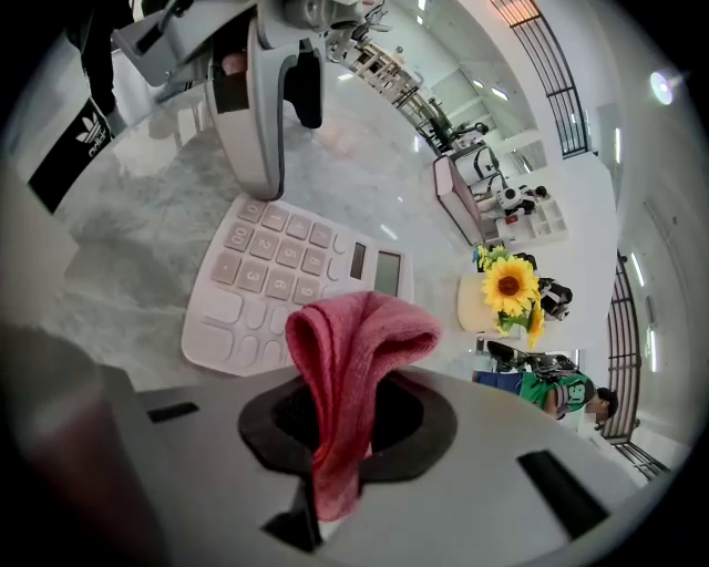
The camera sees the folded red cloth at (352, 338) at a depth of 3in.
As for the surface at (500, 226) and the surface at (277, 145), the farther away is the surface at (500, 226).
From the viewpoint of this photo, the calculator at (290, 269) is 4in away.
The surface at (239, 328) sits 3in from the camera.
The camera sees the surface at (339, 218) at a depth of 6in.
